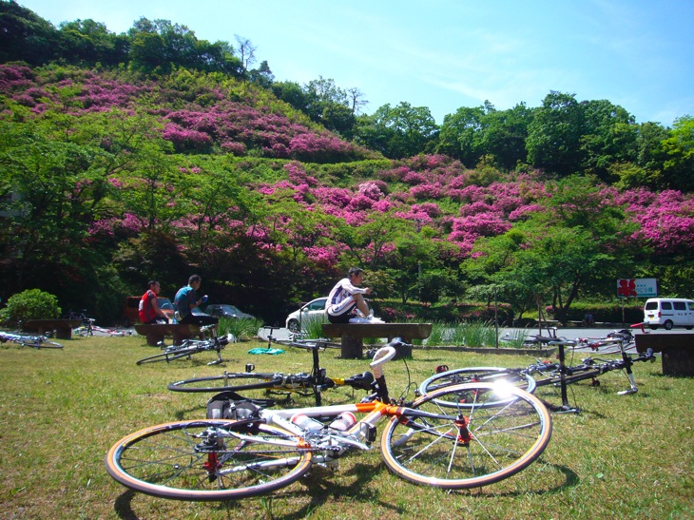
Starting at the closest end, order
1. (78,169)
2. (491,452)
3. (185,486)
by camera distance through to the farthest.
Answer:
(185,486), (491,452), (78,169)

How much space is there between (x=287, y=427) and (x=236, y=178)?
22.1 metres

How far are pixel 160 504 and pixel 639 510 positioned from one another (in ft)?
7.82

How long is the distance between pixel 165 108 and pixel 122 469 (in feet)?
161

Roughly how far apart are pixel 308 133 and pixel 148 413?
1818 inches

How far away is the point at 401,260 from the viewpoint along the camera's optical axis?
24906 millimetres

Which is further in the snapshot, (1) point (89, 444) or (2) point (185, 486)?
(1) point (89, 444)

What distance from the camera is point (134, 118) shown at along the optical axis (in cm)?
2377

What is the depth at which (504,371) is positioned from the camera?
14.9 ft

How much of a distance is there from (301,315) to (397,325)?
9.09 meters

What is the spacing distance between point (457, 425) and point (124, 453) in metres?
1.98

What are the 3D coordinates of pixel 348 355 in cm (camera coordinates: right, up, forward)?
(2, -160, 827)

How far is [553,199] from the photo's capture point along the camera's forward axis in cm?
2417

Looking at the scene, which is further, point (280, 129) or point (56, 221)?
point (280, 129)

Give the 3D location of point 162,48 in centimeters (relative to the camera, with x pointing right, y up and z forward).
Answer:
(-2209, 2533, 5856)

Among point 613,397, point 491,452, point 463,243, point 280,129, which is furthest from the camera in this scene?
point 280,129

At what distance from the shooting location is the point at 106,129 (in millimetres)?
23562

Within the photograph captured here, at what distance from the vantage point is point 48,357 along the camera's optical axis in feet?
25.7

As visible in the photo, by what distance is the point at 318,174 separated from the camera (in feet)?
132

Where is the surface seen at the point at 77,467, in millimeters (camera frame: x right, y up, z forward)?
(-1618, -1245, 2943)

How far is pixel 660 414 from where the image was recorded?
167 inches

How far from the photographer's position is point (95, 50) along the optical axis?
55.7m

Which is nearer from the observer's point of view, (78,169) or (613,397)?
(613,397)
